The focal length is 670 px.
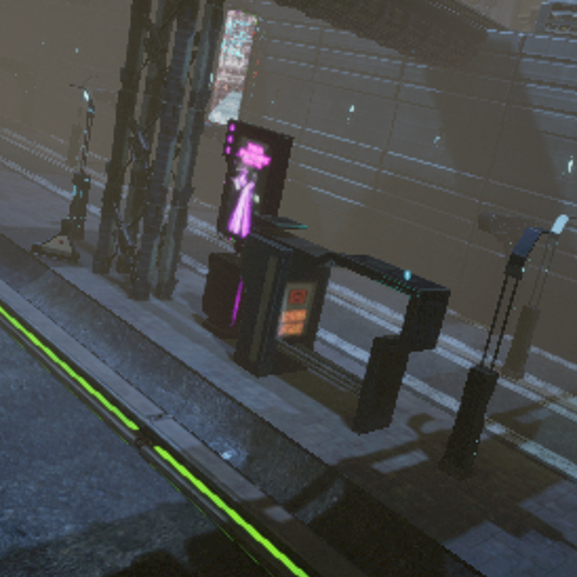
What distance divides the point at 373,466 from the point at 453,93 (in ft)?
64.9

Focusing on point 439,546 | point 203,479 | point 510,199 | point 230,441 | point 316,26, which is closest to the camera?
point 439,546

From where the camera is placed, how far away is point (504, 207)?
27.0 metres

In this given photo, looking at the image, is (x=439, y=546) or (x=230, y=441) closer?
(x=439, y=546)

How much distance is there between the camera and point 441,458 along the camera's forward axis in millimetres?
15137

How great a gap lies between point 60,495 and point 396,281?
7.75 metres

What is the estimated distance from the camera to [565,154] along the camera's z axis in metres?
24.9

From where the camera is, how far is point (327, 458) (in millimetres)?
14303

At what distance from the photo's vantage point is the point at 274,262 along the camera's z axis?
17248 millimetres

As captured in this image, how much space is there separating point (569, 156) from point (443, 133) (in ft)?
20.8

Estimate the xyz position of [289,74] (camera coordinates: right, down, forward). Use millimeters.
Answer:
(344, -11462, 36741)

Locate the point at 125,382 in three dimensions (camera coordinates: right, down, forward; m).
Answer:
(-3.69, 2.24, 17.10)

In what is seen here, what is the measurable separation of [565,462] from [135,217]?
15.8 m

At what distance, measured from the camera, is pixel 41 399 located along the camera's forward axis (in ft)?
56.4

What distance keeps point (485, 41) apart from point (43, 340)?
807 inches

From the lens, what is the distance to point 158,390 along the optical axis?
58.4ft

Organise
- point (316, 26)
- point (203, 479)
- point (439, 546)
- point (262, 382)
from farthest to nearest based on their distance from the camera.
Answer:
point (316, 26) → point (262, 382) → point (203, 479) → point (439, 546)

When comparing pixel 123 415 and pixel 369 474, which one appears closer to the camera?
pixel 369 474

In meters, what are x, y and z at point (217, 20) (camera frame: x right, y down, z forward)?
(-1.88, -7.89, 20.53)

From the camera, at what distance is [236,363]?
60.5ft

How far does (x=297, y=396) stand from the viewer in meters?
17.1

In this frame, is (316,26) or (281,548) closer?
(281,548)

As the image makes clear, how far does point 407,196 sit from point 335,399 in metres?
15.8
